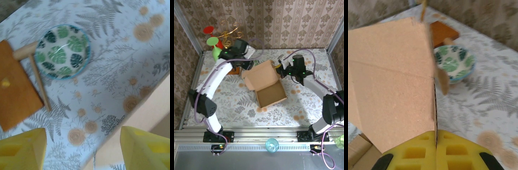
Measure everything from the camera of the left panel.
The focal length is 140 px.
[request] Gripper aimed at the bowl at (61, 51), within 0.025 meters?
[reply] no
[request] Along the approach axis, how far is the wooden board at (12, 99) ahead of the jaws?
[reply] around 0.230 meters
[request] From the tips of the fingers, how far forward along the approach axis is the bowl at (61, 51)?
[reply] around 0.284 meters
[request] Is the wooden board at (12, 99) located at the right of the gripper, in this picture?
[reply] no
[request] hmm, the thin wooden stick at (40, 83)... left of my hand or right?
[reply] left
